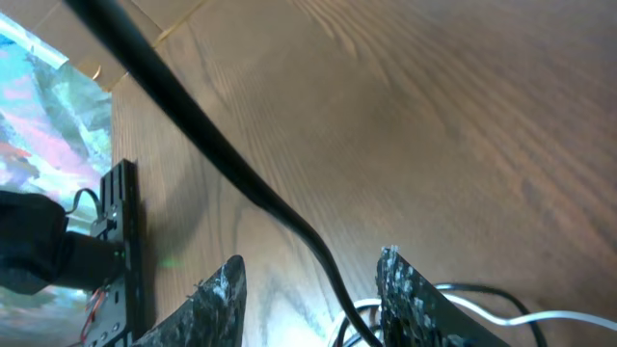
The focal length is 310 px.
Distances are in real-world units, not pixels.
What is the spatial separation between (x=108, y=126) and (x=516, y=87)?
0.967 m

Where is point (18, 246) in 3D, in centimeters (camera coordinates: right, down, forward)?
(-28.3, 7.3, 30.6)

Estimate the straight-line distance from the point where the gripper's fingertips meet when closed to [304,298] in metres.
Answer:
0.202

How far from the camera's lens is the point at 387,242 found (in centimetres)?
26.6

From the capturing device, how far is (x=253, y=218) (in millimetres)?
353

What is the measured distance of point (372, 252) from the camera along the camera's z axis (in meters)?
0.269

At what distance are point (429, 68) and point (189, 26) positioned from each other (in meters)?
0.608

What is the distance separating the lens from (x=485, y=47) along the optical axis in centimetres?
30.4

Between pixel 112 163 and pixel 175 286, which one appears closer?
pixel 175 286

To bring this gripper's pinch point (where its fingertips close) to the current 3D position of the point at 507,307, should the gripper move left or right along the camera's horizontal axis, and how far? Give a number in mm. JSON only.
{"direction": "right", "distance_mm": 135}

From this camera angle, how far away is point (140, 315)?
362mm

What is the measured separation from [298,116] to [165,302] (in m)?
0.272

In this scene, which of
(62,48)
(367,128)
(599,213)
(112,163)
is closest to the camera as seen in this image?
(599,213)

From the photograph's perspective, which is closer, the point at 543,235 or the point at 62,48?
the point at 543,235

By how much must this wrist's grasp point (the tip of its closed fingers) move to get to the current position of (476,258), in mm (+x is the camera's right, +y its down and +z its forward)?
(126, 29, 133)

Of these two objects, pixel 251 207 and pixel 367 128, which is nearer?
pixel 367 128

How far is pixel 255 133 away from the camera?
0.420 m

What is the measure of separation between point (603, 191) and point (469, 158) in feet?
0.281

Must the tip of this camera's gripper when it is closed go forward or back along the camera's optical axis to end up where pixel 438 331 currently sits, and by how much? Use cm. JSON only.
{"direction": "back", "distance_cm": 3.9}

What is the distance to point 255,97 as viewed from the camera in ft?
1.501

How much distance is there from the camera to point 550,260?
20.6cm

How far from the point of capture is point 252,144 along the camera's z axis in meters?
0.413

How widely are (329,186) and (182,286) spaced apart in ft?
0.681

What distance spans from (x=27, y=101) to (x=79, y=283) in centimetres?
67.3

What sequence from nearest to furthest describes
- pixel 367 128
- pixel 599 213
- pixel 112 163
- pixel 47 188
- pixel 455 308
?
pixel 455 308
pixel 599 213
pixel 367 128
pixel 112 163
pixel 47 188

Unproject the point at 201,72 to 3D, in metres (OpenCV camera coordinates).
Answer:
(-0.193, -0.185, 0.580)

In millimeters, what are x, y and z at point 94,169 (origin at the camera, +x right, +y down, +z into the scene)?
(-639, -9, 940)
